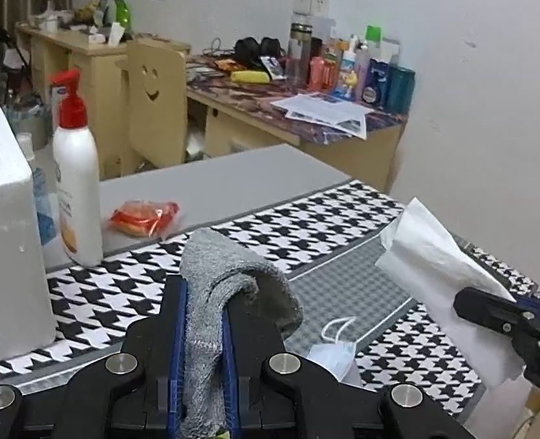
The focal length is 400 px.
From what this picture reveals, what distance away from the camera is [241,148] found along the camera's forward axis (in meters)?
1.055

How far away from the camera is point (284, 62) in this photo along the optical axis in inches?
54.97

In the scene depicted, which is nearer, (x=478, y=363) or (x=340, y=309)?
(x=478, y=363)

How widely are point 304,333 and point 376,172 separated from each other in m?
0.988

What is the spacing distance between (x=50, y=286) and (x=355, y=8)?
133.4 cm

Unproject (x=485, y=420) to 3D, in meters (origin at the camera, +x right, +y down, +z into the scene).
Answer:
(0.204, 0.184, 0.293)

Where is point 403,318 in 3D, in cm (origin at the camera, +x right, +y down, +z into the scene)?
(14.8, 10.9, 41.0)

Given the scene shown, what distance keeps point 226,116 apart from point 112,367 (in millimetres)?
1039

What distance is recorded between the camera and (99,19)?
238.6cm

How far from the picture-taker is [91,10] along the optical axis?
2.383 meters

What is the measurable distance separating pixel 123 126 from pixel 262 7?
0.788 metres

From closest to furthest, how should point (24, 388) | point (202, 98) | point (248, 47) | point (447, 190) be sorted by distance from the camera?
point (24, 388) < point (202, 98) < point (447, 190) < point (248, 47)

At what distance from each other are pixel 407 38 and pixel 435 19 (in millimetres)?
125

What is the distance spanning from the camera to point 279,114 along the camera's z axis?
98.7 cm

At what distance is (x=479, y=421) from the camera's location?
0.960 ft

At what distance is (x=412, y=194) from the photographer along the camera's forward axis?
4.406 ft

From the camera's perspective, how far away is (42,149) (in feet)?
7.369

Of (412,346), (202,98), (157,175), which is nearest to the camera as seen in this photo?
(412,346)

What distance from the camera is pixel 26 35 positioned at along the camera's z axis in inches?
98.06

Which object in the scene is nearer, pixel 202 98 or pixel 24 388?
pixel 24 388

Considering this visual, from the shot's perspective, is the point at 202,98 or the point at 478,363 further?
the point at 202,98

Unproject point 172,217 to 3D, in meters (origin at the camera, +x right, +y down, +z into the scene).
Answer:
(-0.116, -0.002, 0.469)

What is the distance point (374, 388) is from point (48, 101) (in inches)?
105.22
